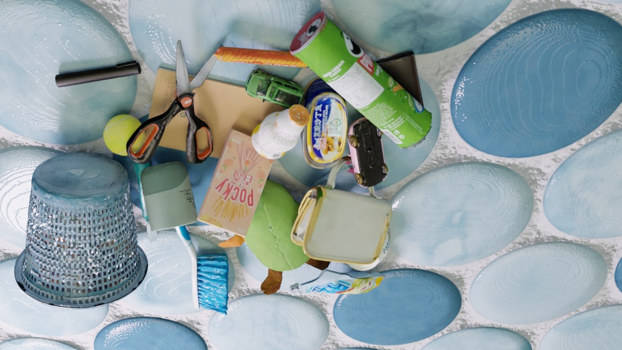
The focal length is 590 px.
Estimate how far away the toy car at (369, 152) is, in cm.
94.9
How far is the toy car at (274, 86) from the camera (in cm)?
89.8
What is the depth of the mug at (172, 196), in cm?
100.6
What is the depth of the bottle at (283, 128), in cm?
90.8
